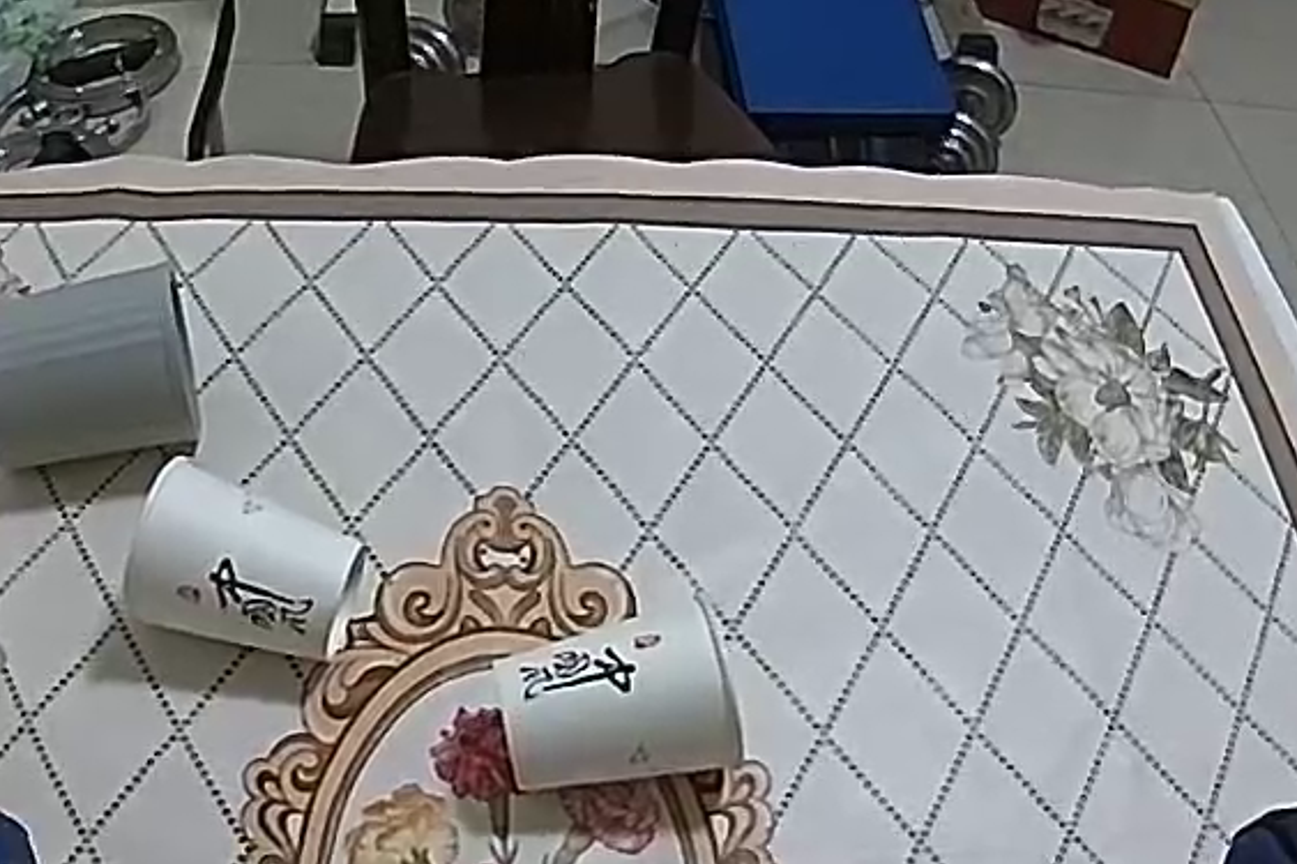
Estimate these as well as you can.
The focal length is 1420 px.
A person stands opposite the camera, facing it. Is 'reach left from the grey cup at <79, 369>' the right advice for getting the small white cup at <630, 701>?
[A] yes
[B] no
[A]
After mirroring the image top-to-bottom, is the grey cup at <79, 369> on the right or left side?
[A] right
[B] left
[B]
